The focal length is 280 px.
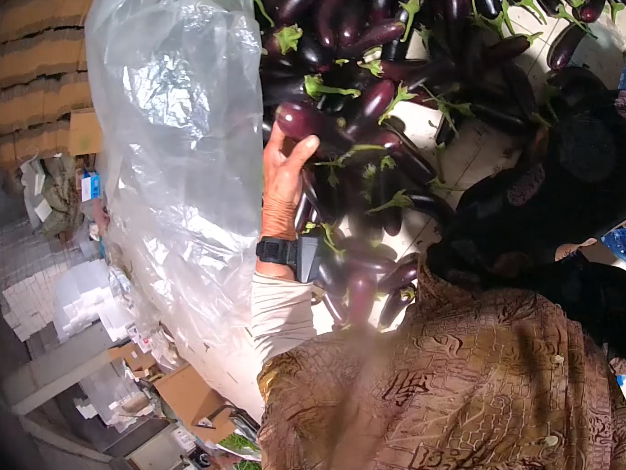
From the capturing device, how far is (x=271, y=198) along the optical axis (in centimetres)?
39.3

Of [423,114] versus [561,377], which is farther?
[423,114]

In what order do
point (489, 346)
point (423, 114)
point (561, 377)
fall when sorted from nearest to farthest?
point (561, 377) < point (489, 346) < point (423, 114)

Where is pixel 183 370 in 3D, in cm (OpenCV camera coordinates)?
(-122.7, 122.7, 212.5)

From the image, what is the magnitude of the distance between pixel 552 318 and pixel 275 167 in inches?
15.82

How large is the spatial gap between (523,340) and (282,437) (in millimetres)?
247

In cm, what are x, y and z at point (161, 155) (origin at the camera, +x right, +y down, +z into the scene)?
(-29.4, -14.2, 45.6)

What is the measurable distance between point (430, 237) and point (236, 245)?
1.542 ft

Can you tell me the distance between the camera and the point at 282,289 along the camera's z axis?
1.273ft

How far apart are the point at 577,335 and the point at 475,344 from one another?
0.125 metres

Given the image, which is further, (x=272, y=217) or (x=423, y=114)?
(x=423, y=114)

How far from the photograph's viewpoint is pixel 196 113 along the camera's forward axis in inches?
14.16

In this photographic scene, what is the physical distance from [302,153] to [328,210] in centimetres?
36.8

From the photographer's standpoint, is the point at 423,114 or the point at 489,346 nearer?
the point at 489,346

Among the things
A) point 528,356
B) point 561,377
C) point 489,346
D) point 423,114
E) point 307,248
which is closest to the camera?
point 561,377

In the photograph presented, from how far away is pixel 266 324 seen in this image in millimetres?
375

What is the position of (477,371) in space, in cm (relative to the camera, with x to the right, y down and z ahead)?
(14.2, 12.9, 19.7)

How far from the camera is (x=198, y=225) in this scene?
0.556m

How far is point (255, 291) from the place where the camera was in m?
0.399

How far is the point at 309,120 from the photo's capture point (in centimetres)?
34.8

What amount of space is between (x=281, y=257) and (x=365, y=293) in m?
0.443

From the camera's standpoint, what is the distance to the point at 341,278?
0.790 meters

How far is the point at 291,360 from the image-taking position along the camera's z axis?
311 millimetres
